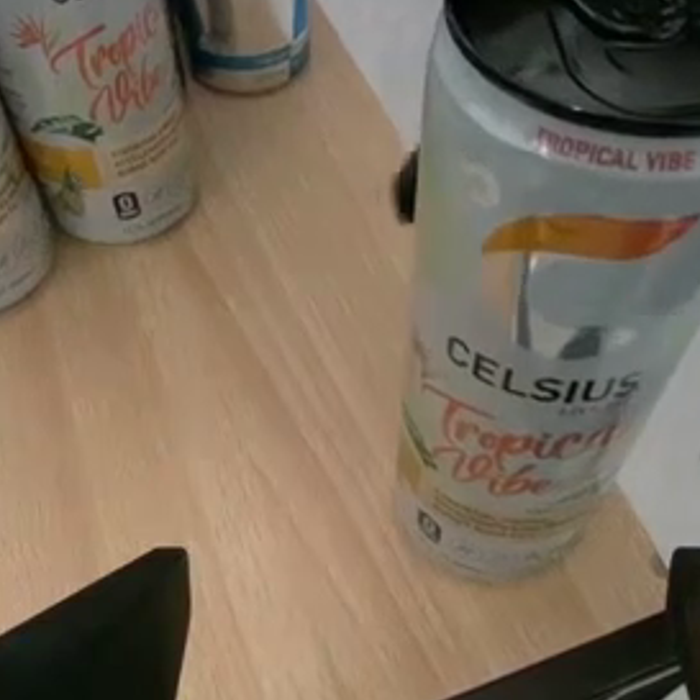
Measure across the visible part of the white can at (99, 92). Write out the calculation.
True size ≈ 5.3 cm
Edges: (11, 110), (180, 76)
Apparent size = √((180 − 11)² + (110 − 76)²) = 172 px
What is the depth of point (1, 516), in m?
0.25
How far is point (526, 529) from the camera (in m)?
0.20
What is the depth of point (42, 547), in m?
0.24
